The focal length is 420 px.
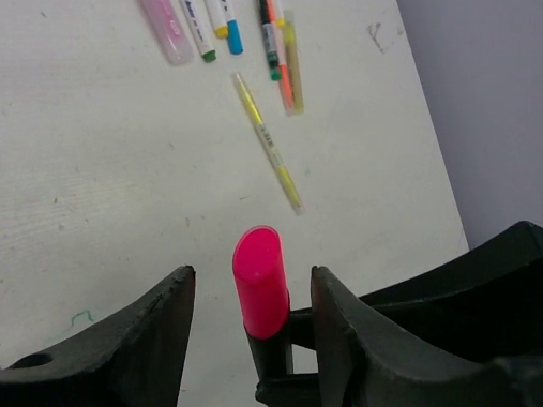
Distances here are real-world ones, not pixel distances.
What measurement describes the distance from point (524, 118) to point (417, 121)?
0.510 ft

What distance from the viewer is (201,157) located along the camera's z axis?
36.7 centimetres

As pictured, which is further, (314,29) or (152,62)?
(314,29)

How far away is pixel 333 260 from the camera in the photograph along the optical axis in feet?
1.471

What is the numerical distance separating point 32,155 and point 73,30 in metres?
0.104

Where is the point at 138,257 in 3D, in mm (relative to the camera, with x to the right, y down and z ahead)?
(-100, 41, 316)

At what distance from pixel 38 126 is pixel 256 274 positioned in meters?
0.229

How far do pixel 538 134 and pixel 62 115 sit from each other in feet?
2.008

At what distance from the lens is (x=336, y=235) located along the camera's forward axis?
45.9 cm

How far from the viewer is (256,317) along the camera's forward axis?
15.0cm

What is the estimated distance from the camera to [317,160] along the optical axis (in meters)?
0.461

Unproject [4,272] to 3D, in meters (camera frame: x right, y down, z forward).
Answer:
(-0.166, 0.043, 0.261)

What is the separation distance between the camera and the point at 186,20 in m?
0.384

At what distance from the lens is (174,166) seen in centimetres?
34.9

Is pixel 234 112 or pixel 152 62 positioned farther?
pixel 234 112

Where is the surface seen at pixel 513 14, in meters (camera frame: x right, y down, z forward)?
(0.345, -0.269, 0.582)

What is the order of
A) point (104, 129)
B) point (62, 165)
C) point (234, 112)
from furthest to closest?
point (234, 112)
point (104, 129)
point (62, 165)

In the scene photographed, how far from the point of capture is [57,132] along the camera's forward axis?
11.64 inches

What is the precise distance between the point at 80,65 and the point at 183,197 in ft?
0.412

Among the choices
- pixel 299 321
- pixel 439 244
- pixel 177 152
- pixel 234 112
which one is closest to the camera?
pixel 299 321

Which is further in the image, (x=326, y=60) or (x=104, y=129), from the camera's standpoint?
(x=326, y=60)

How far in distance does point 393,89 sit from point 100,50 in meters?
0.406

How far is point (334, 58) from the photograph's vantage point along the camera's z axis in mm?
513
